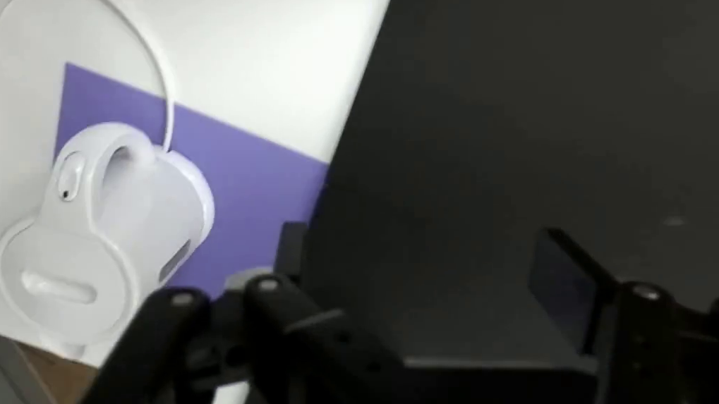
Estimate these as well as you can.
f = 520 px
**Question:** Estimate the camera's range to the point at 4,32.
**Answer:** around 511 millimetres

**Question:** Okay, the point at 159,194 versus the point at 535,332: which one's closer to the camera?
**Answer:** the point at 159,194

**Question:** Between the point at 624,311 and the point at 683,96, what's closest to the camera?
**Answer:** the point at 624,311

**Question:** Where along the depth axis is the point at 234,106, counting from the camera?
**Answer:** around 519 millimetres

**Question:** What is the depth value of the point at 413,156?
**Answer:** around 523 millimetres

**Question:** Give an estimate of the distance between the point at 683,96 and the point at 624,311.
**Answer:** around 450 millimetres

